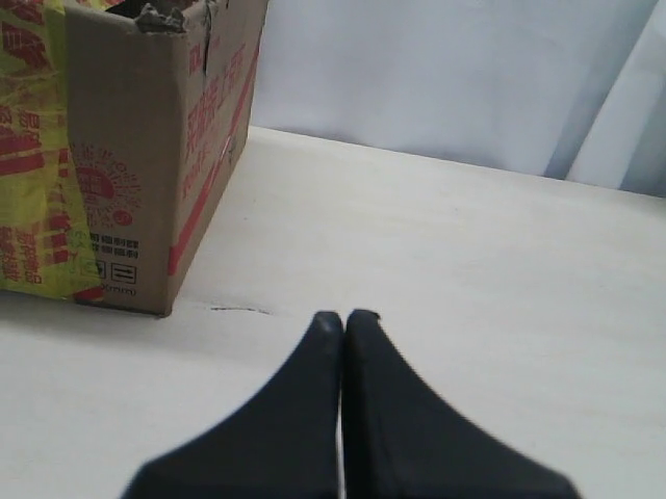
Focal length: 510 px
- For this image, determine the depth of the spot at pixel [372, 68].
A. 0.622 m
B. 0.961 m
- A
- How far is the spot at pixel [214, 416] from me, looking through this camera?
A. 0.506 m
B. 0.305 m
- B
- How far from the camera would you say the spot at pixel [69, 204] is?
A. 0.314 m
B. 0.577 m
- A
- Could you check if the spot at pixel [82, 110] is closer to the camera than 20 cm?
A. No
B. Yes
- A
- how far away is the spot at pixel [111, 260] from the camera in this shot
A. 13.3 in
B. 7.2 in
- A
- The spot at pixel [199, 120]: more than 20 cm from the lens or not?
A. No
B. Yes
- B
